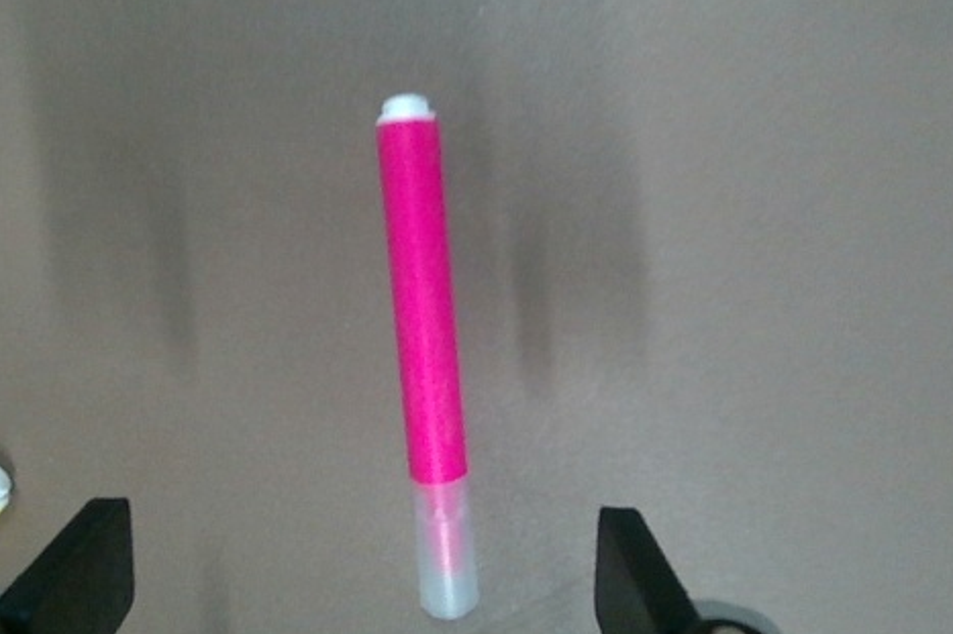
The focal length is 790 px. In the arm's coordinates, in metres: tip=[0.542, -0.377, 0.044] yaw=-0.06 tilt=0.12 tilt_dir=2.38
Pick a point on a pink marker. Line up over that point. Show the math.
Pink marker: at (405, 129)
Where the gripper would land: (392, 493)
Offset right in the image ≈ 0.006 m
Offset up in the image ≈ 0.094 m
Image right, in the arm's axes = (cos(yaw), sin(yaw)) = (cos(-0.06), sin(-0.06)) = (0.998, -0.060)
Image up, in the arm's axes = (-sin(yaw), cos(yaw)) = (0.060, 0.998)
Move = offset right × image right + offset up × image up = 0.006 × (0.998, -0.060) + 0.094 × (0.060, 0.998) = (0.012, 0.093) m
Goal = tip + move = (0.542, -0.377) + (0.012, 0.093) = (0.554, -0.284) m
Length of the move = √(0.012² + 0.093²) = 0.094 m
Already lined up (within 0.02 m)? 0.094 ≥ 0.02, so no
